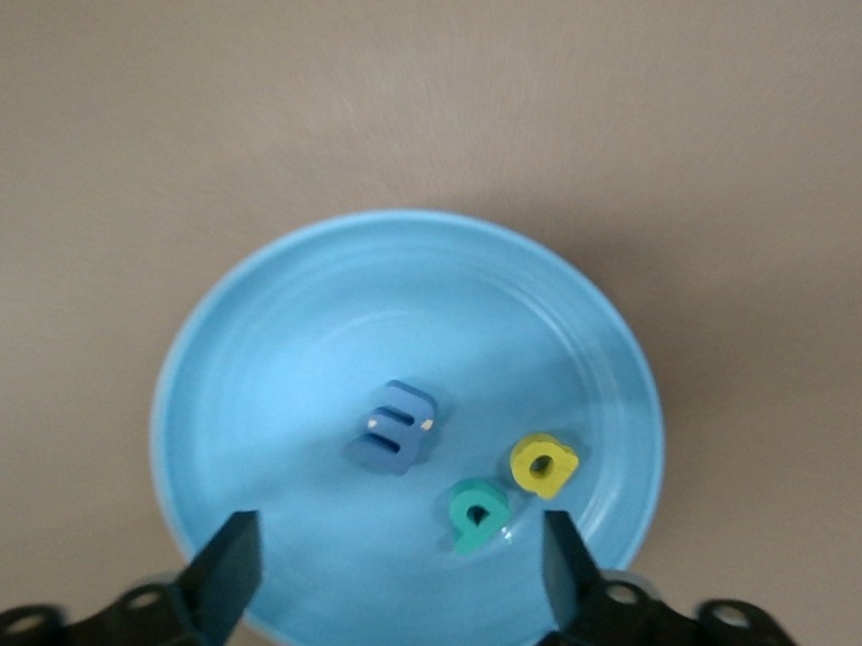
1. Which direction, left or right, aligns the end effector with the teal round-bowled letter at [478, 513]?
Right, as far as I can tell.
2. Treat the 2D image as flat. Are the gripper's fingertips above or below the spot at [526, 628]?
In the 2D image, the gripper's fingertips are above the spot at [526, 628].
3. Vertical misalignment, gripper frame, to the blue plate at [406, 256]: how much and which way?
Approximately 3.4 in up.
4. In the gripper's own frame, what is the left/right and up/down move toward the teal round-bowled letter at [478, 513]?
It's 1.1 in right and 0.9 in down in the gripper's frame.
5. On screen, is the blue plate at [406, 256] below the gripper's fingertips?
No.
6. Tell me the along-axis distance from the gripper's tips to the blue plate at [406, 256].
I'd say 1.6 in.
